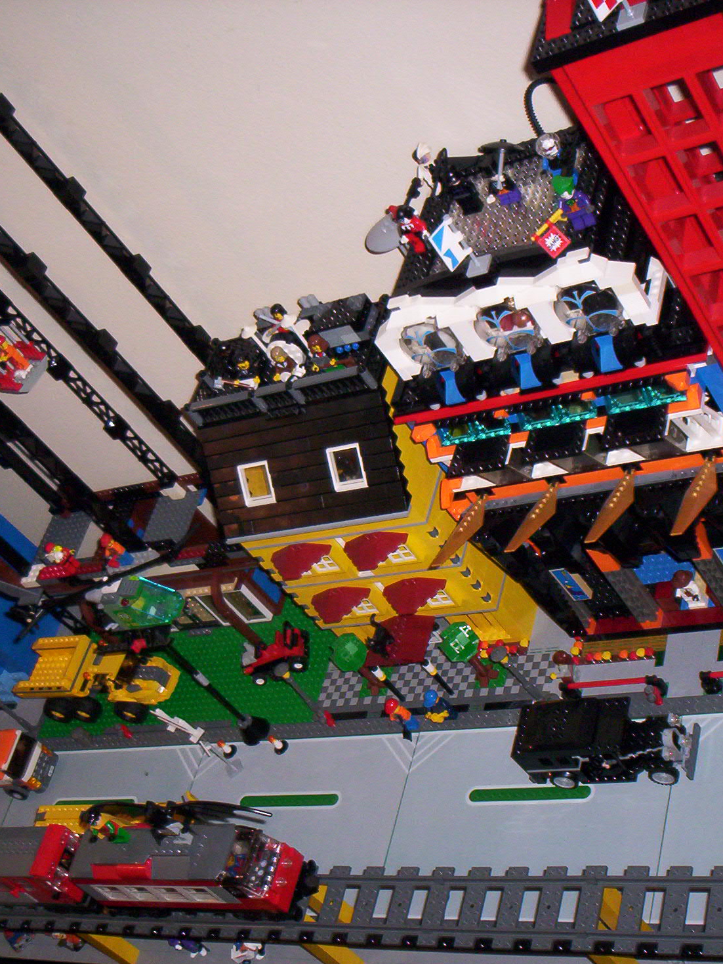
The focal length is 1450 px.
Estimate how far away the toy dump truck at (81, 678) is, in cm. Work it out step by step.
Endpoints: (32, 646), (176, 687)
Physical size ≈ 16.5 cm
Apparent size = √((176 − 32)² + (687 − 646)²) = 150 px
Depth = focal length × physical size / apparent size = 1450 × 16.5 / 150 = 159.5 cm
